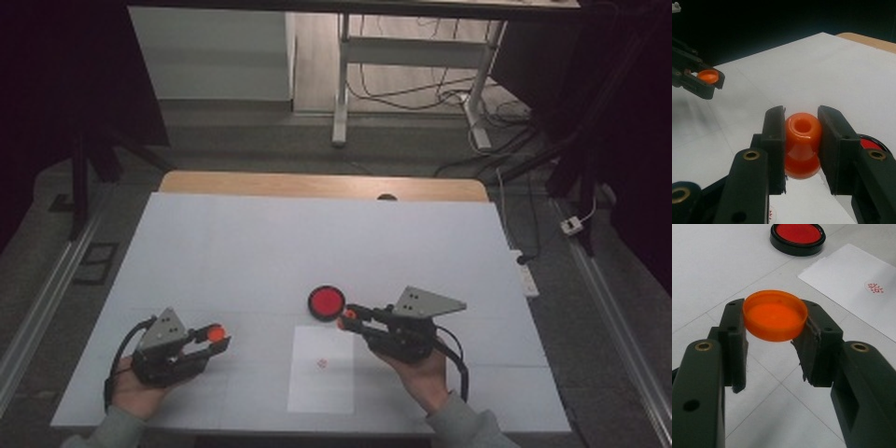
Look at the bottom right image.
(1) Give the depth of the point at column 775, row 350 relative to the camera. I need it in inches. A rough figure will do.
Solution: It's about 7 inches away.
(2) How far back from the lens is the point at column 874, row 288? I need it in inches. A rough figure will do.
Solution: I'd estimate 9 inches.
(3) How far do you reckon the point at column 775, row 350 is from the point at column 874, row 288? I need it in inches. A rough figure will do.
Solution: I'd say 5 inches.
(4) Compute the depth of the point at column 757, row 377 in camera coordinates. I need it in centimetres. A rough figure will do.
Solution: Depth: 15 centimetres.
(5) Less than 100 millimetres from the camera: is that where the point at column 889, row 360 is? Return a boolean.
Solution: false
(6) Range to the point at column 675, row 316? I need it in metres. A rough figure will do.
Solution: That's 0.17 metres.
